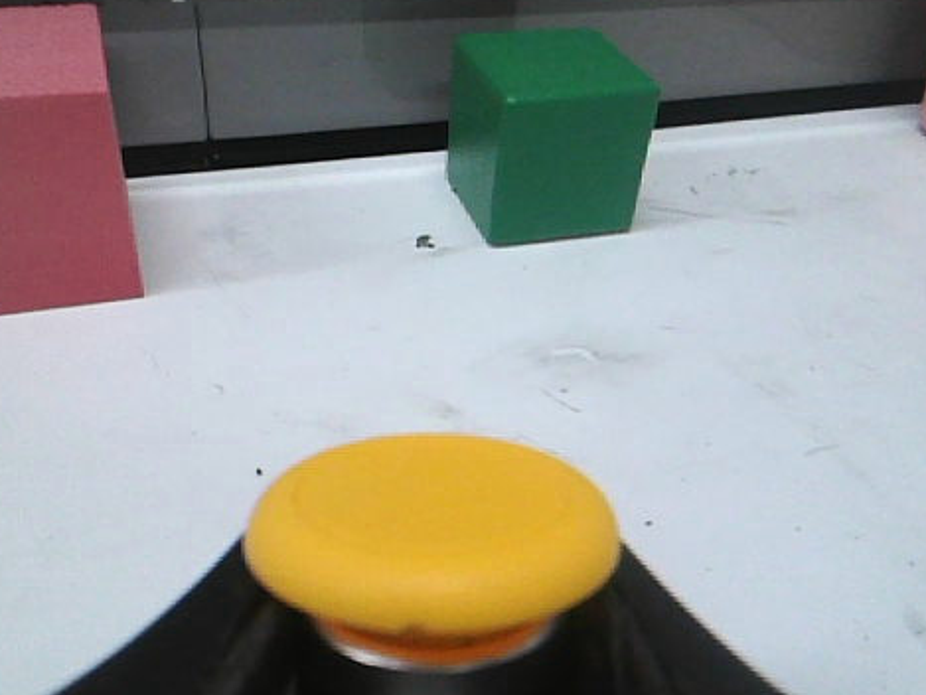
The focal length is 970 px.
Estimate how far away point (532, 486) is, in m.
0.106
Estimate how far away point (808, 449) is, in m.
0.233
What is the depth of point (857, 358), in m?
0.265
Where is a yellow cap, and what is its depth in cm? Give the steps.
Pixel: (397, 536)
Edges: (245, 536), (617, 536)
Size in pixels = 617 - 245 = 372 px
Physical size ~ 3.8 cm
Distance = focal length * physical size / size in pixels = 970 * 3.8 / 372 = 9.9 cm
